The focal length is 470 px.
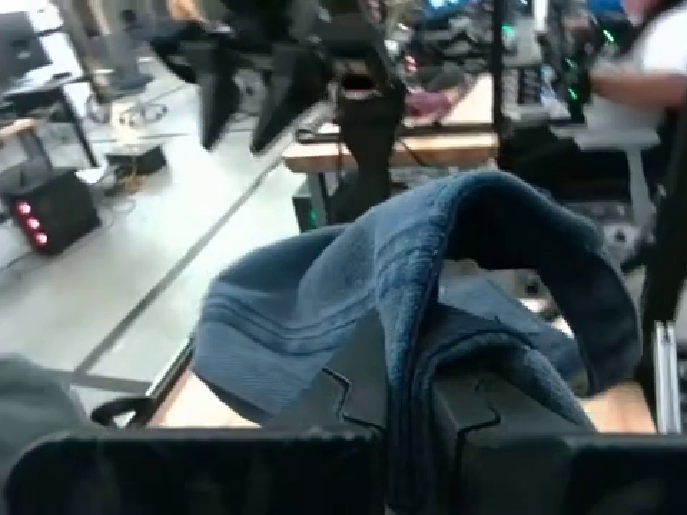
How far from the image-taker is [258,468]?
0.114 feet

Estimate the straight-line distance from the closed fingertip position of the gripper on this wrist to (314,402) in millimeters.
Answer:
47

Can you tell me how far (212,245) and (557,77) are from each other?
2.238 metres

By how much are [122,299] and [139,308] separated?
0.577 feet

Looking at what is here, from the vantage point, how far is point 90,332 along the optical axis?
2443 mm

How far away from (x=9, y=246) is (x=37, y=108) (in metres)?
1.064

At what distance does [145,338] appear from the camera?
2.340 m

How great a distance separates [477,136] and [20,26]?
11.559ft

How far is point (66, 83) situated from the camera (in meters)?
3.602

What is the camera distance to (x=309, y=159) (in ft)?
5.563

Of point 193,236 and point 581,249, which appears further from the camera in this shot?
point 193,236

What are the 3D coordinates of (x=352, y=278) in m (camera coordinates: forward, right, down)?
(0.132, 0.003, 0.006)

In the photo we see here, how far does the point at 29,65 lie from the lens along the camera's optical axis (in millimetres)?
3427

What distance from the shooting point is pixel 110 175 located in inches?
155.76

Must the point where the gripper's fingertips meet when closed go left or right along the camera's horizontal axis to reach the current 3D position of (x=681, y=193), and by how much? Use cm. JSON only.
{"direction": "right", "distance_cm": 35.7}

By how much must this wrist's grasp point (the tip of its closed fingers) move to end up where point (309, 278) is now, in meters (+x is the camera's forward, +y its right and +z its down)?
(0.038, -0.022, -0.013)

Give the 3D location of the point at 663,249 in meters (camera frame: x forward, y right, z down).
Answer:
(0.540, 0.379, -0.009)

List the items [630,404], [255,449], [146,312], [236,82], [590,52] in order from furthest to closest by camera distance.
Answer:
[146,312], [590,52], [630,404], [236,82], [255,449]

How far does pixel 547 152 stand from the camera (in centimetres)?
167.6

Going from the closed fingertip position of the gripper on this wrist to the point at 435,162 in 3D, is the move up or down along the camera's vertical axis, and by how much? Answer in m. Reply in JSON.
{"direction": "up", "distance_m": 0.336}

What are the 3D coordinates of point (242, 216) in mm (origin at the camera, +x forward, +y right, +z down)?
(3349, -726, -293)

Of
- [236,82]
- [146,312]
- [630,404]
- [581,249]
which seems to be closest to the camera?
[581,249]

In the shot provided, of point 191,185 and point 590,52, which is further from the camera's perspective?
point 191,185

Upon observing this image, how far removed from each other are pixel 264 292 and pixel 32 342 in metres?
2.847

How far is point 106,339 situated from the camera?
7.797ft

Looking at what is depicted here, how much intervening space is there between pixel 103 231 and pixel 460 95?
2.852 m
